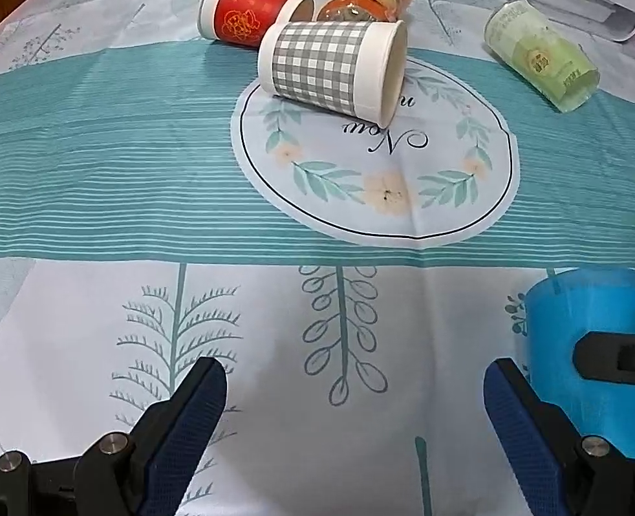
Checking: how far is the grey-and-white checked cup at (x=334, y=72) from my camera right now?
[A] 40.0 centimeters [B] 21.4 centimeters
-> B
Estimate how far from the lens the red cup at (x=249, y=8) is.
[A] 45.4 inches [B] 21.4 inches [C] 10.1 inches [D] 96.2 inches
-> C
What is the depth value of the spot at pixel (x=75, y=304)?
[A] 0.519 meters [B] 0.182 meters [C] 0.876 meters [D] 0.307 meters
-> B
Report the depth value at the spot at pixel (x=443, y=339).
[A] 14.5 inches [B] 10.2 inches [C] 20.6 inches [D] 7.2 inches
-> D
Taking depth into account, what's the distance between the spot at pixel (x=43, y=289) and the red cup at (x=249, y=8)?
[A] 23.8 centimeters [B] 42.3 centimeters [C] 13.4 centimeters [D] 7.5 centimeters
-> A
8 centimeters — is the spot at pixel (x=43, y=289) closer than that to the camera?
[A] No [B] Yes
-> A
